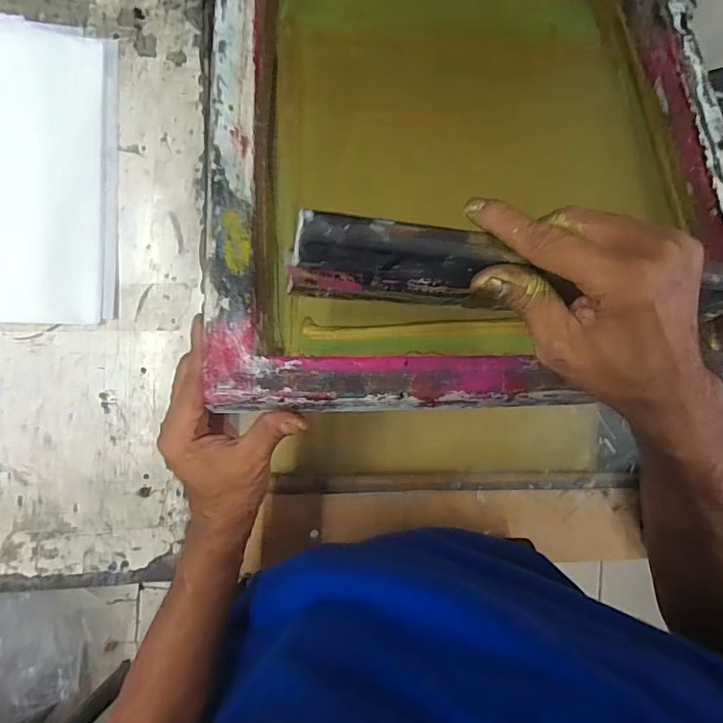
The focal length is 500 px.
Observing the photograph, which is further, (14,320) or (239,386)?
(14,320)

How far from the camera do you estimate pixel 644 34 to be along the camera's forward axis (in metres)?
0.441

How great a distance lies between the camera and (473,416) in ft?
1.754

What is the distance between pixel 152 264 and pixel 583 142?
0.410 meters

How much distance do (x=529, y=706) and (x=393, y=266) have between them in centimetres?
20.4

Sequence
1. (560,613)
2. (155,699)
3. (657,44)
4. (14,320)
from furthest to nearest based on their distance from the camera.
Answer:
1. (14,320)
2. (657,44)
3. (155,699)
4. (560,613)

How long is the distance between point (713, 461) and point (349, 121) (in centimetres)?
35.5

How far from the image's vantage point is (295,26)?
0.443 meters

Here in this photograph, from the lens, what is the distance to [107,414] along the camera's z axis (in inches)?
19.48

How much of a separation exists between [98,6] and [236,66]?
22.0 cm

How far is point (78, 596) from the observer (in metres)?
1.153

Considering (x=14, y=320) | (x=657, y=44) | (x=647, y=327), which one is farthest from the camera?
(x=14, y=320)

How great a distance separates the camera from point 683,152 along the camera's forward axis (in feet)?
1.318

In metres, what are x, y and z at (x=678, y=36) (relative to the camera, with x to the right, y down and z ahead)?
(0.274, -0.280, 0.415)

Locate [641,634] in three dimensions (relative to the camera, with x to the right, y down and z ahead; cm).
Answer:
(15.1, 14.7, 26.6)

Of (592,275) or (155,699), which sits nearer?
(592,275)

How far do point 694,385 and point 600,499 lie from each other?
1.035ft

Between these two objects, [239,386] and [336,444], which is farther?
[336,444]

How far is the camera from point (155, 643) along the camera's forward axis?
341 millimetres

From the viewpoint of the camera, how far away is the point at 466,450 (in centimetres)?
53.2

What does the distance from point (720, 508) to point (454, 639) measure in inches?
6.43

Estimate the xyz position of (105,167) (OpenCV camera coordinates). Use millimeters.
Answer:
(-246, -187, 493)

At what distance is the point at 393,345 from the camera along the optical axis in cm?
36.2
